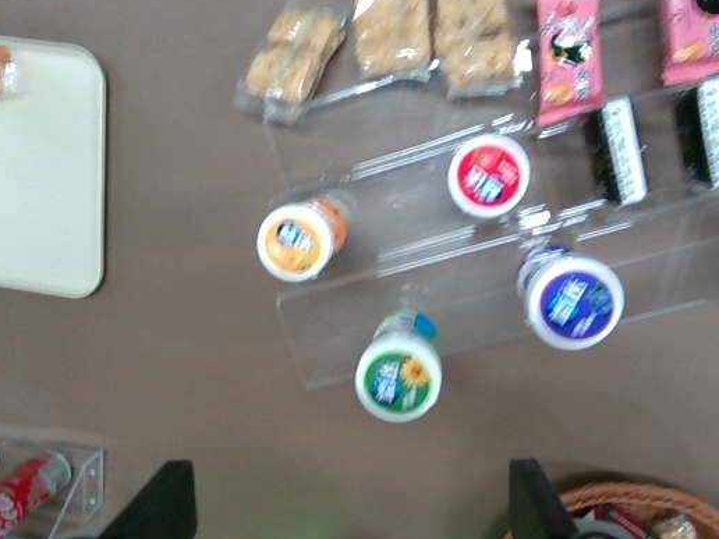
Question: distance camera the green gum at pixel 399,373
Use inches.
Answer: About 13.5in.

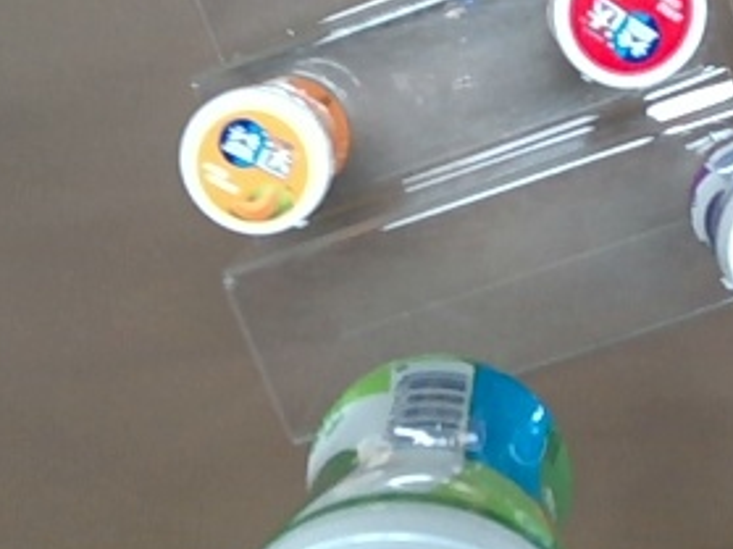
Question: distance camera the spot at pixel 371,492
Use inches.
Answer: About 5.6in.

